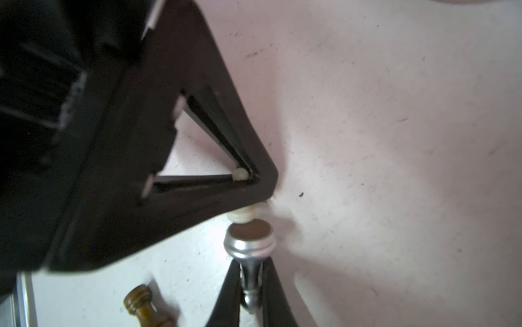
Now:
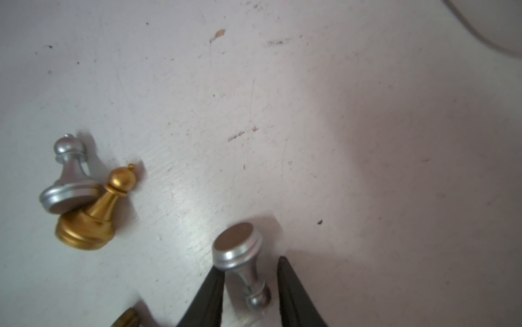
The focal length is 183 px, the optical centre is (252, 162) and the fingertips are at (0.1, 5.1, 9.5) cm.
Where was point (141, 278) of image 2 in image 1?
[154, 259]
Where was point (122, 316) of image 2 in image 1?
[136, 288]
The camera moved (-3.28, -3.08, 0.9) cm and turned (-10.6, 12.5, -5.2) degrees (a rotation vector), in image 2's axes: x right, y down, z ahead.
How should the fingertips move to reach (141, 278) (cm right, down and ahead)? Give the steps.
In image 1: (154, 259)
Lens distortion: small
Corrected for the turn = (154, 259) rotated by (10.6, -12.5, 5.2) degrees = (98, 219)
Parallax in y = 219 - 278 = -59 px
Pixels from centre = 219 - 162 = 57 px
Depth = (focal length · move down - pixels from centre · move ahead) / parallax = (183 · (-3.08) - 57 · 0.9) / (-59) = (-563.64 - 51.3) / (-59) = -614.94 / (-59) = 10.4 cm
Right of the camera ≈ -6.3 cm
Down from the camera ≈ 6.2 cm
From the fingertips = (right, down, depth) - fingertips = (-6.3, 6.2, 10.4) - (0.1, 5.1, 9.5) = (-6.4, 1.1, 0.9) cm
Between the fingers? no
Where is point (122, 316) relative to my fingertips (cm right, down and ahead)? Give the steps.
In image 1: (136, 288)
Lens distortion: small
Corrected for the turn = (136, 288) rotated by (10.6, -12.5, 5.2) degrees = (76, 248)
Parallax in y = 248 - 316 = -68 px
Pixels from centre = 248 - 162 = 86 px
Depth = (focal length · move down - pixels from centre · move ahead) / parallax = (183 · (-3.08) - 86 · 0.9) / (-68) = (-563.64 - 77.4) / (-68) = -641.04 / (-68) = 9.4 cm
Right of the camera ≈ -6.7 cm
Down from the camera ≈ 7.4 cm
From the fingertips = (right, down, depth) - fingertips = (-6.7, 7.4, 9.4) - (0.1, 5.1, 9.5) = (-6.8, 2.3, -0.1) cm
Between the fingers? no
